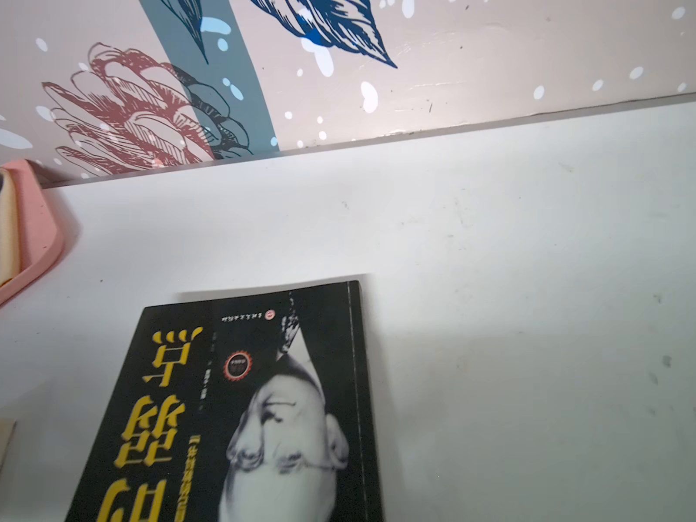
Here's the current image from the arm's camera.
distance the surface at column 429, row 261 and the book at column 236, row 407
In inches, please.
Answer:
Close to 5.5 in.
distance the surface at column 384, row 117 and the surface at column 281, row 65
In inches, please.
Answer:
Close to 4.1 in.
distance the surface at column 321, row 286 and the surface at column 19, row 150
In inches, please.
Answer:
Close to 16.3 in.
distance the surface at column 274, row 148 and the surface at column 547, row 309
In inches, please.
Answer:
Close to 10.9 in.
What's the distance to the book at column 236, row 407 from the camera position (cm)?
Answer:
It's about 14.9 cm away.
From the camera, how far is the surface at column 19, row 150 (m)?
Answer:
Roughly 0.320 m.
